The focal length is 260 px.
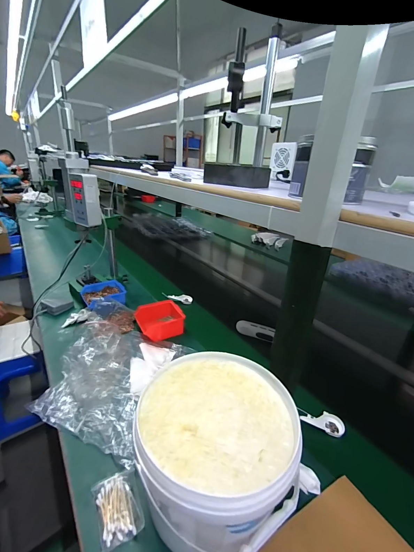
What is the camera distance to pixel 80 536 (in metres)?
0.383

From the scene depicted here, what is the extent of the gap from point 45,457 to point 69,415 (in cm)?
27.1

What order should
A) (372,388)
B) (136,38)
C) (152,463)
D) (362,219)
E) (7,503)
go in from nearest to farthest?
(152,463) → (362,219) → (7,503) → (372,388) → (136,38)

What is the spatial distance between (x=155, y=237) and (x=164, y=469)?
1.708 meters

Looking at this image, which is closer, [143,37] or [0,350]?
[0,350]

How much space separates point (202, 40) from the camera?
2181 millimetres

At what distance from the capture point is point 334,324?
149.6 centimetres

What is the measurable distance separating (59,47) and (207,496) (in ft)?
7.477

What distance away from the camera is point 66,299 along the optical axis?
1040 millimetres

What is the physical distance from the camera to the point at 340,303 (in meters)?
1.446

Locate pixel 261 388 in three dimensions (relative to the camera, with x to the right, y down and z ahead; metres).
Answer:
(0.090, 0.188, 0.437)

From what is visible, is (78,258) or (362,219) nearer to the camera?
(362,219)

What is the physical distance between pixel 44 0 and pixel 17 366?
167.6cm

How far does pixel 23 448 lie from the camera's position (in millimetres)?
715

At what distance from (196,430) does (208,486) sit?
6.9 centimetres

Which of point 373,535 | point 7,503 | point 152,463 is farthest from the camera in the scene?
point 7,503

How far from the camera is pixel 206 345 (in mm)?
1033

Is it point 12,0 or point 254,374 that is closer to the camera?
point 254,374

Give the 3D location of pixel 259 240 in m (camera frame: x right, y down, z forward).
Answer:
(0.386, -0.258, 1.930)

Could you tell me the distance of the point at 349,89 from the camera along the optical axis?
299 mm

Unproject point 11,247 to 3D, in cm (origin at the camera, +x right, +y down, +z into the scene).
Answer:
(-134.1, -19.5, 180.0)

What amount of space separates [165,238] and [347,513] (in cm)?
167.7

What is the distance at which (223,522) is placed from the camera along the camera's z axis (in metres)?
0.292
